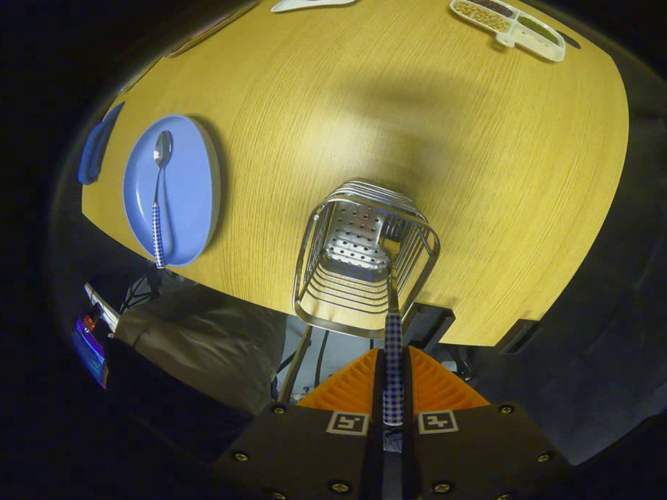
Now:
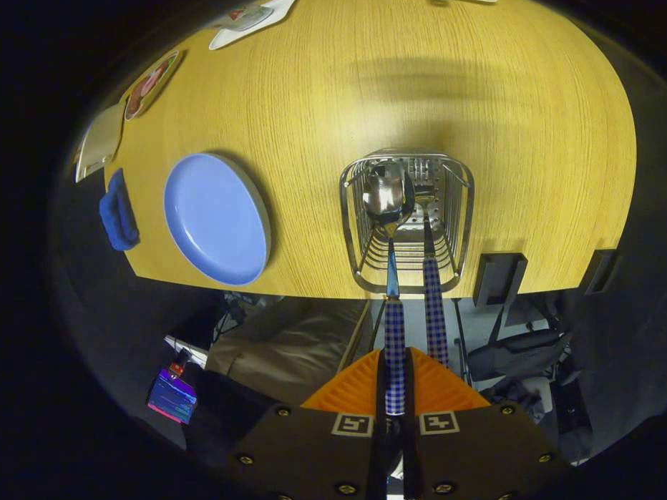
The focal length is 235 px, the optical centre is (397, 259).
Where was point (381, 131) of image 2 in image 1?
[366, 158]
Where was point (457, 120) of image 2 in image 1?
[441, 171]
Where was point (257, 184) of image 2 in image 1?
[222, 168]
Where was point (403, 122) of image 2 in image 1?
[390, 157]
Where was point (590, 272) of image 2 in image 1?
[508, 336]
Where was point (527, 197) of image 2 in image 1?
[472, 260]
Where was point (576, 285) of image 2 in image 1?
[493, 344]
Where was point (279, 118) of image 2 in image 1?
[276, 108]
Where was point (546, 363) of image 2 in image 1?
hidden
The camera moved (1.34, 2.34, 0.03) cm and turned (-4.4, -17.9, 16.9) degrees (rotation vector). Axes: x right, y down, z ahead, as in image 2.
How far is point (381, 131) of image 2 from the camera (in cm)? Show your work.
In image 1: (366, 158)
Lens distortion: too large to triangulate
Estimated depth ≈ 18.8 cm
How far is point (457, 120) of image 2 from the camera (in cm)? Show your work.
In image 1: (441, 171)
Lens distortion: too large to triangulate
Estimated depth ≈ 17.5 cm
